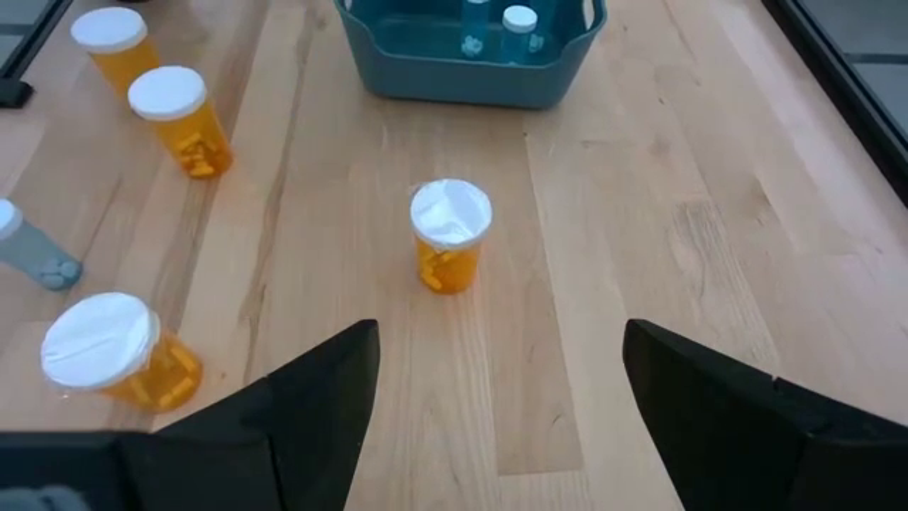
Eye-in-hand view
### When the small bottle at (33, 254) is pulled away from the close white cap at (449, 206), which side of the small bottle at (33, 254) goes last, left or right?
Right

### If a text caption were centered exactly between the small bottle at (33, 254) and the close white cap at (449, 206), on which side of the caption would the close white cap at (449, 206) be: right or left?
Right

